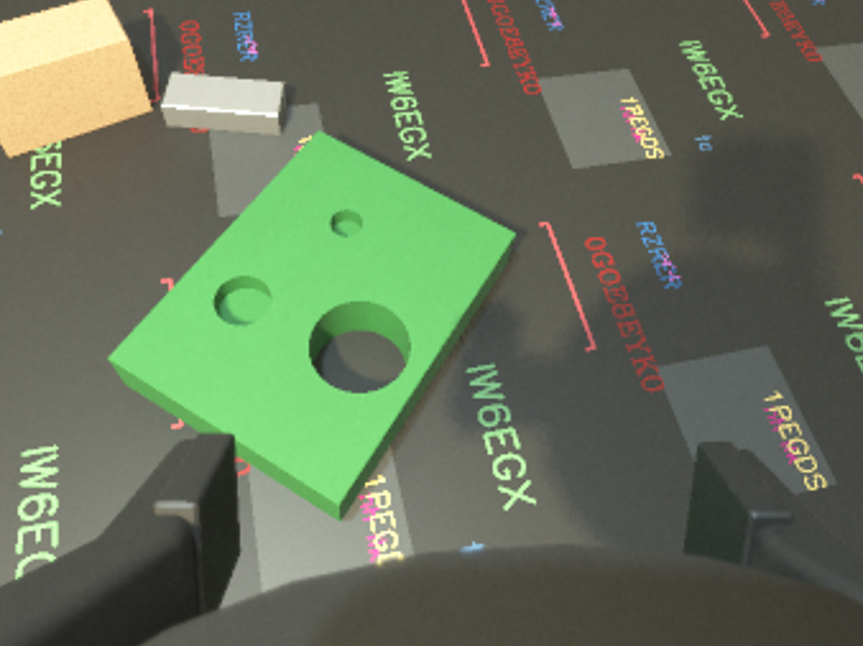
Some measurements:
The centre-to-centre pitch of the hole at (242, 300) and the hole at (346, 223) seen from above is 57 millimetres.
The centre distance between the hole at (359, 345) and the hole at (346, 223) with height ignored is 60 millimetres.
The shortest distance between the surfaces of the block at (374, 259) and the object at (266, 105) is 29 millimetres.
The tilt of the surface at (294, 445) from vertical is 90 deg.
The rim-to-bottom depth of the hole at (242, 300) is 10 millimetres.
